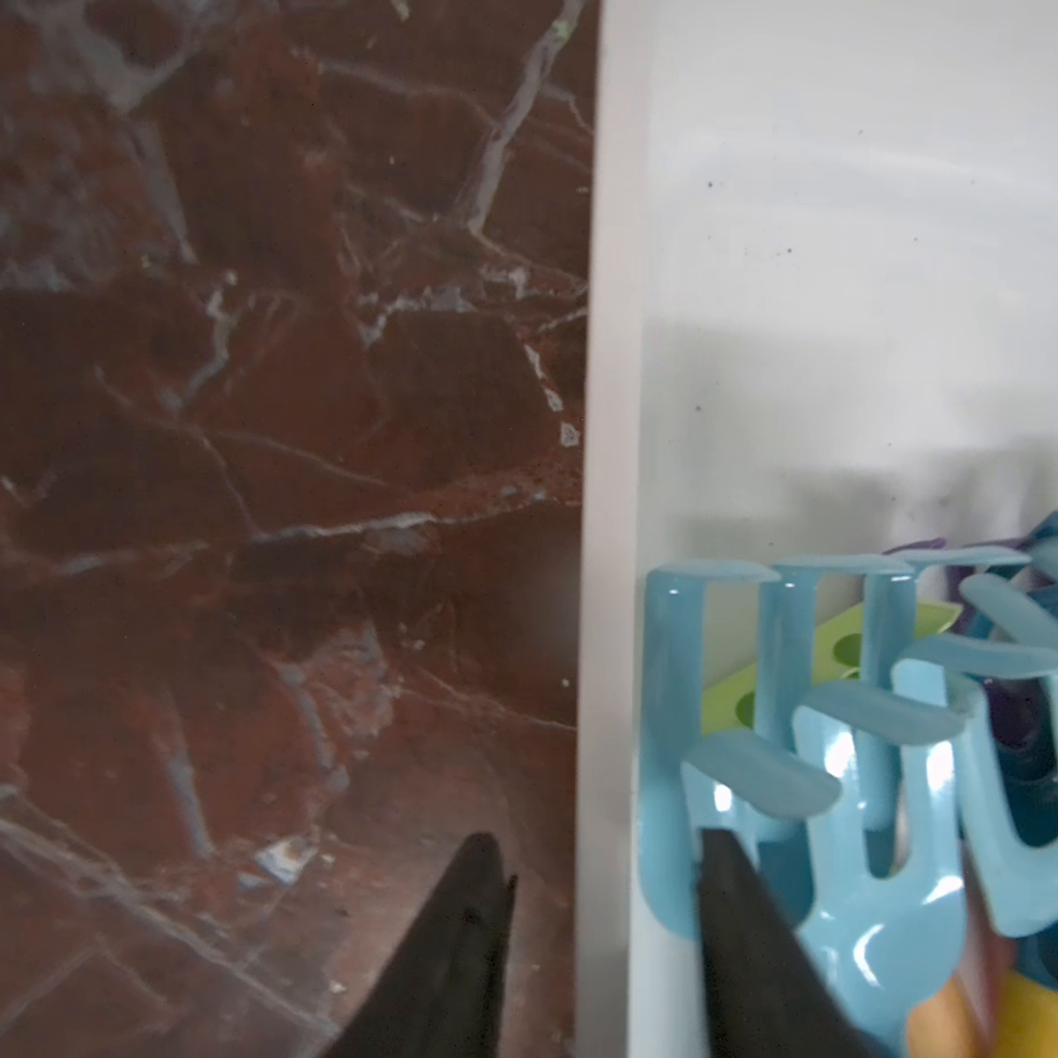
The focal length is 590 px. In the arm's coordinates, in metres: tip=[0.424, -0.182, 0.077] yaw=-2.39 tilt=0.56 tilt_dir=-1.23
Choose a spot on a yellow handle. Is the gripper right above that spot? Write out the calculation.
Yellow handle: at (1040, 1019)
Going straight down, the gripper lands at: (600, 861)
Error right in the picture ≈ 0.121 m
Error up in the picture ≈ -0.065 m
Picture right, in the arm's axes = (cos(yaw), sin(yaw)) = (cos(-2.39), sin(-2.39)) = (-0.731, -0.683)
Picture up, in the arm's axes = (-sin(yaw), cos(yaw)) = (0.683, -0.731)
Move = error right × picture right + error up × picture up = 0.121 × (-0.731, -0.683) + (-0.065) × (0.683, -0.731) = (-0.133, -0.035) m
New position = tip + move = (0.424, -0.182) + (-0.133, -0.035) = (0.291, -0.217) m
Distance to move = √((-0.133)² + (-0.035)²) = 0.138 m
Lined up (within 0.02 m)? 0.138 ≥ 0.02, so no
